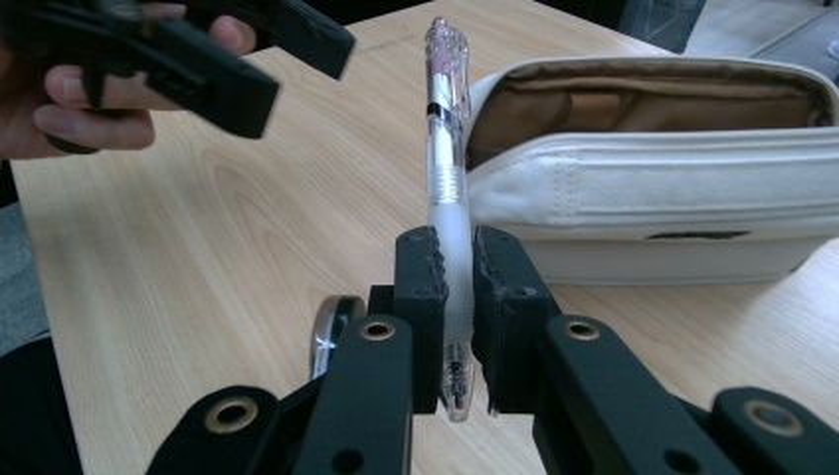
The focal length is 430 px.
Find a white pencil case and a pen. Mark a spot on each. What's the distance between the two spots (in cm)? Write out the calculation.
White pencil case: at (653, 163), depth ≈ 16.2 cm
Pen: at (446, 52), depth ≈ 15.2 cm
Gap in the image plane ≈ 8.8 cm
Depth gap = 16.2 - 15.2 = 1.0 cm
Distance = sqrt(gap in the image plane^2 + depth gap^2) = sqrt(8.8^2 + 1.0^2) = 8.9 cm
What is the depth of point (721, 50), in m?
1.891
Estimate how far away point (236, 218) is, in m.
0.294
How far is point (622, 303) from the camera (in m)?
0.246
